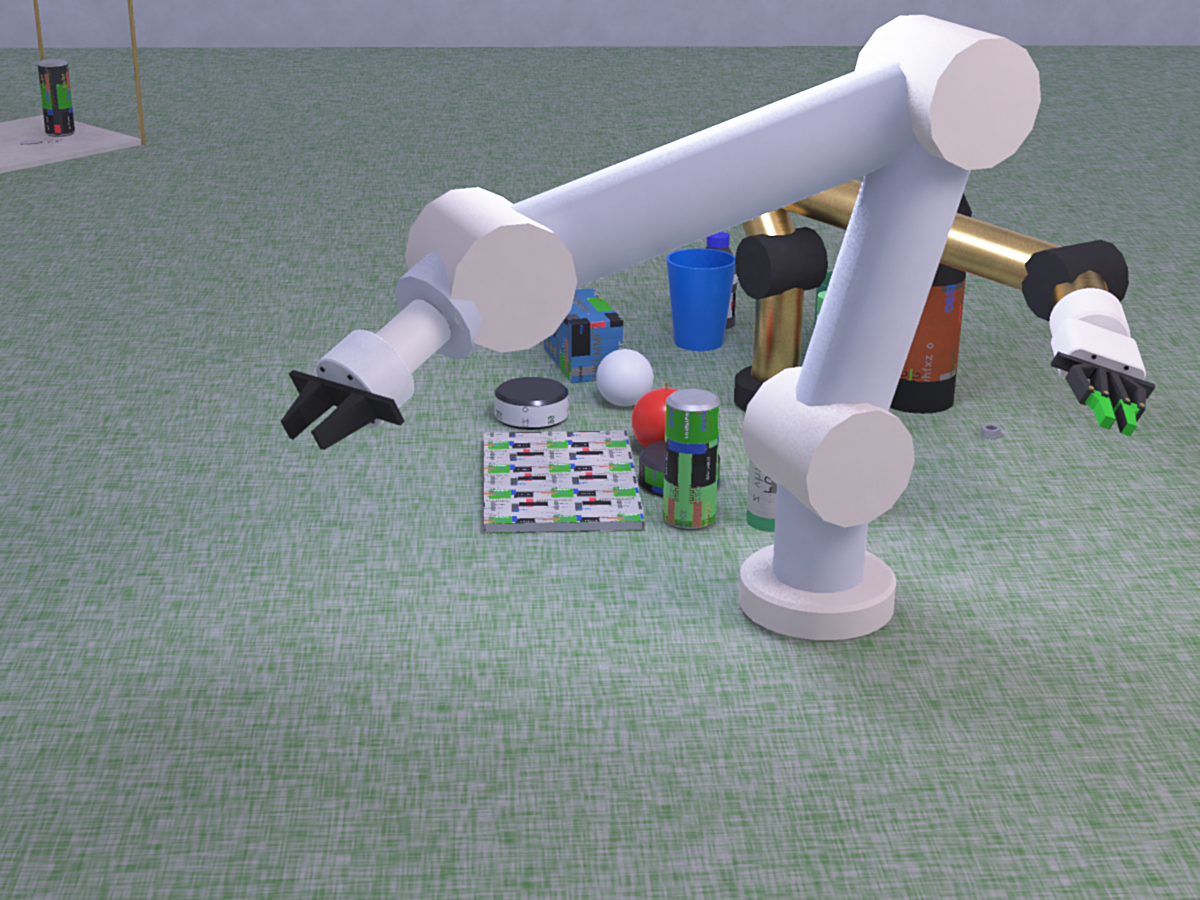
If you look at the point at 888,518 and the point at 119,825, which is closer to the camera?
the point at 119,825

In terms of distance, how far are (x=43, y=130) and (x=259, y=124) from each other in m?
0.398

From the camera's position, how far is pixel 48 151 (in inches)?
123.45

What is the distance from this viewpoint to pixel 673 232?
142.9 cm

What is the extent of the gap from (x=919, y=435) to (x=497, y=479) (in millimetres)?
494

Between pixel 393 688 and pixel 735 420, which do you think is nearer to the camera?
pixel 393 688

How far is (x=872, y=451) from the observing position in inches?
59.09

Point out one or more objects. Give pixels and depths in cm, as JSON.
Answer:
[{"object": "can", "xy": [691, 459], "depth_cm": 172.4}, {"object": "box", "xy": [585, 336], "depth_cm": 211.2}]

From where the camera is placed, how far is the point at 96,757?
4.510 ft

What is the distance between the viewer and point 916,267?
147.0cm

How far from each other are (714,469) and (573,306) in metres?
0.484

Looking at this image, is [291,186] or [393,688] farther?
[291,186]

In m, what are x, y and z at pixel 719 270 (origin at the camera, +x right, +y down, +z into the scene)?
(0.148, -0.223, 2.190)

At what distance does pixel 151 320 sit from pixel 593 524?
33.80 inches

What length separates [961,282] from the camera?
200.7 cm

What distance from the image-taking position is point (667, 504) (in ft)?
5.767

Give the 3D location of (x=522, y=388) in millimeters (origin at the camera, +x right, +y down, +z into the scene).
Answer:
(-89, -70, 2017)

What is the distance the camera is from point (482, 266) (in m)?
1.383
